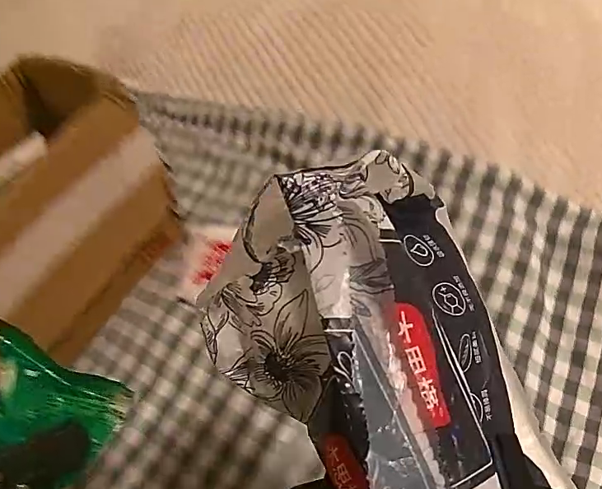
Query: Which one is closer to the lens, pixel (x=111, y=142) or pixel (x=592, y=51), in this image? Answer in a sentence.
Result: For pixel (x=111, y=142) versus pixel (x=592, y=51), closer to the camera is pixel (x=111, y=142).
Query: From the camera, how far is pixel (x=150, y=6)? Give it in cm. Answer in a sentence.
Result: The depth of pixel (x=150, y=6) is 61.9 centimeters.
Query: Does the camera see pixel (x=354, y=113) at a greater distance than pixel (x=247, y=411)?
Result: Yes
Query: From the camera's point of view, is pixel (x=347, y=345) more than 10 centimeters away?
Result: No
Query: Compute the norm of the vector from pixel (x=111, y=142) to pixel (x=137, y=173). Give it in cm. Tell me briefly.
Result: Straight-line distance, pixel (x=111, y=142) to pixel (x=137, y=173): 3.1 centimeters.
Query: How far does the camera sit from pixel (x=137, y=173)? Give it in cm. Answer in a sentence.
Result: The estimated depth of pixel (x=137, y=173) from the camera is 32.2 centimeters.
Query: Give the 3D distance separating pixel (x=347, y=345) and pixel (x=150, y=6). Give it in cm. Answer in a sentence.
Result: Measured in 3D, the distance from pixel (x=347, y=345) to pixel (x=150, y=6) is 67.2 centimeters.
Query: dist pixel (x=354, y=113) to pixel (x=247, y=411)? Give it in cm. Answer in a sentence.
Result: The straight-line distance between pixel (x=354, y=113) and pixel (x=247, y=411) is 26.3 centimeters.
